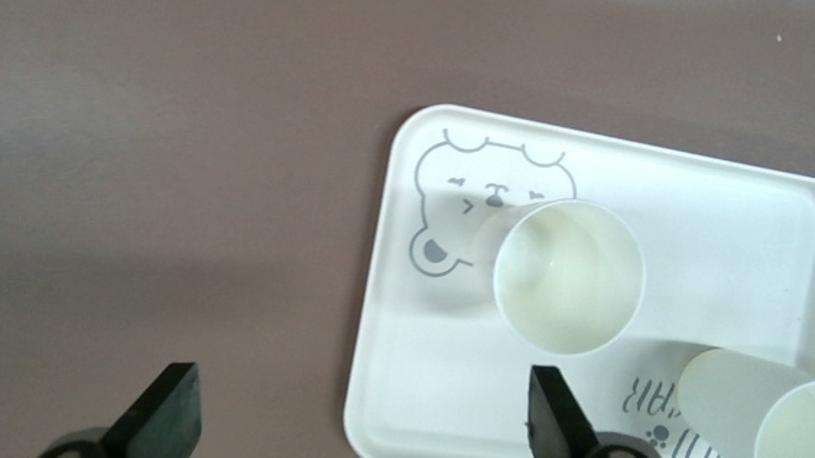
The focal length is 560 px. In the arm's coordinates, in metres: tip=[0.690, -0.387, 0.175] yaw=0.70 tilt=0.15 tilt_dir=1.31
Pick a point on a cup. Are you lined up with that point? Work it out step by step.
Cup: pixel (796, 431)
Spot straight below the gripper: (347, 286)
Offset right in the picture ≈ 0.258 m
Offset up in the picture ≈ -0.087 m
Picture right, in the arm's axes = (cos(yaw), sin(yaw)) = (cos(0.70), sin(0.70)) = (0.765, 0.644)
Picture up, in the arm's axes = (-sin(yaw), cos(yaw)) = (-0.644, 0.765)
Move = offset right × picture right + offset up × picture up = 0.258 × (0.765, 0.644) + (-0.087) × (-0.644, 0.765) = (0.253, 0.100) m
New position = tip + move = (0.690, -0.387) + (0.253, 0.100) = (0.943, -0.287) m
Distance to move = √(0.253² + 0.100²) = 0.272 m
Lined up (within 0.02 m)? 0.272 ≥ 0.02, so no
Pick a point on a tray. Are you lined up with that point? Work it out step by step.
Tray: pixel (743, 242)
Spot straight below the gripper: (347, 286)
Offset right in the picture ≈ 0.260 m
Offset up in the picture ≈ 0.019 m
Picture right, in the arm's axes = (cos(yaw), sin(yaw)) = (cos(0.70), sin(0.70)) = (0.765, 0.644)
Picture up, in the arm's axes = (-sin(yaw), cos(yaw)) = (-0.644, 0.765)
Move = offset right × picture right + offset up × picture up = 0.260 × (0.765, 0.644) + 0.019 × (-0.644, 0.765) = (0.187, 0.182) m
New position = tip + move = (0.690, -0.387) + (0.187, 0.182) = (0.877, -0.205) m
Distance to move = √(0.187² + 0.182²) = 0.261 m
Lined up (within 0.02 m)? 0.261 ≥ 0.02, so no
